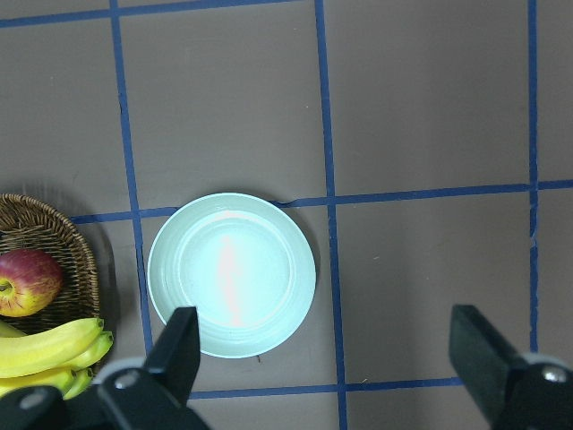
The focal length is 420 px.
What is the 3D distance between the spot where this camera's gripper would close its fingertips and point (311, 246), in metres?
0.35

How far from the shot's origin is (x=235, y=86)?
49.3cm

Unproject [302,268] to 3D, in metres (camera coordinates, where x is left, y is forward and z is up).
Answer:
(-0.010, 0.496, -0.065)

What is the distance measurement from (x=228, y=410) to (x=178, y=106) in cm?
38.4

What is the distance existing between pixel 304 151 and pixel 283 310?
7.58 inches

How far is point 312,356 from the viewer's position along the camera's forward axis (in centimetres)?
52.2

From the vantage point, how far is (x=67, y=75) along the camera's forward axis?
19.53 inches

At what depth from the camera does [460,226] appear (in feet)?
1.65

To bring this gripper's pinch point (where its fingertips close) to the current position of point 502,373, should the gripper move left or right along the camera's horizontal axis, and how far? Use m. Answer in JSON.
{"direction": "right", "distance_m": 0.043}

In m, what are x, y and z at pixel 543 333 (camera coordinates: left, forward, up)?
(-0.307, 0.512, -0.147)

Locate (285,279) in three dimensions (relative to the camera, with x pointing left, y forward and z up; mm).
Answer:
(10, 506, -80)

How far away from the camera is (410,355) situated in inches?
20.42

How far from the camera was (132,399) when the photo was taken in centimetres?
9.3

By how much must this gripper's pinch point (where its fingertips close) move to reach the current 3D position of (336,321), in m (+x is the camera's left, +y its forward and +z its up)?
(-0.041, 0.358, -0.094)

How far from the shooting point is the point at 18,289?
448 millimetres

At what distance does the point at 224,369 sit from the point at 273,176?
250 millimetres

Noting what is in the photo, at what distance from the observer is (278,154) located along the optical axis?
0.50 metres

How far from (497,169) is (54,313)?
0.56 m

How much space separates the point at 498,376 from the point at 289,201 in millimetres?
402

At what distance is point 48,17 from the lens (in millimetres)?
490

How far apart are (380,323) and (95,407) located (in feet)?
1.50

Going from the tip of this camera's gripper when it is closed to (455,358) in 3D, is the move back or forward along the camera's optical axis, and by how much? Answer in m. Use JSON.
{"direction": "back", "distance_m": 0.018}
